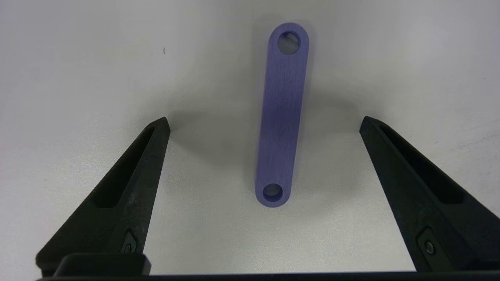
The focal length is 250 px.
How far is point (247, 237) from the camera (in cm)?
14.1
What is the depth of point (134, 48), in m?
0.119
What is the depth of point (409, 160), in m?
0.091
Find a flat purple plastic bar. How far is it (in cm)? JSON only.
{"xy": [282, 115], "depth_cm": 11.8}
